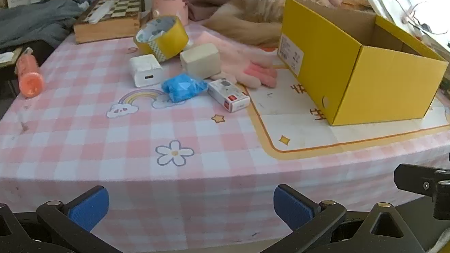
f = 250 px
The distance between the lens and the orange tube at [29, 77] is 32.6 centimeters.
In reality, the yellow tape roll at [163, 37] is 8.0 centimeters wide.
